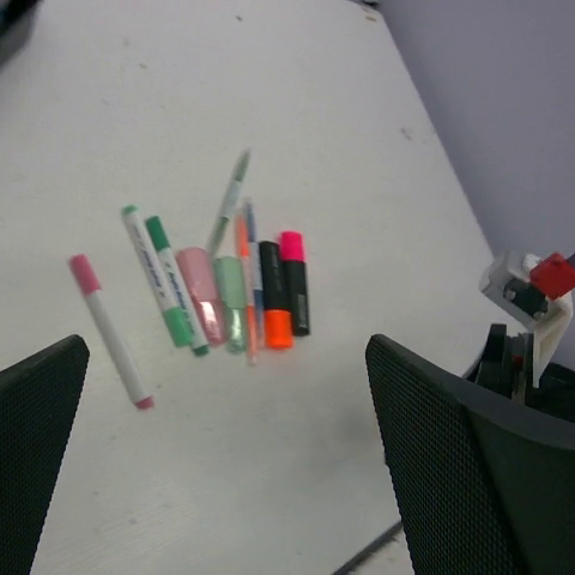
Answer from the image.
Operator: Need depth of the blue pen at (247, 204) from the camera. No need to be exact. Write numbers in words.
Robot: Four hundred sixty-seven millimetres.
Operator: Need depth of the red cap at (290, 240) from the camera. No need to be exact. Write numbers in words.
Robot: Four hundred sixty-five millimetres.
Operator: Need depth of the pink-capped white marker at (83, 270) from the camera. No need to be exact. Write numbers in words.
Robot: Three hundred thirty-nine millimetres.
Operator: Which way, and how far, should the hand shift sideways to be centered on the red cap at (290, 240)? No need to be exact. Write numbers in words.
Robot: Right fifty-four millimetres.
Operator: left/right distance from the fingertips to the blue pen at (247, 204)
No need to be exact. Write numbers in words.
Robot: Right twelve millimetres.
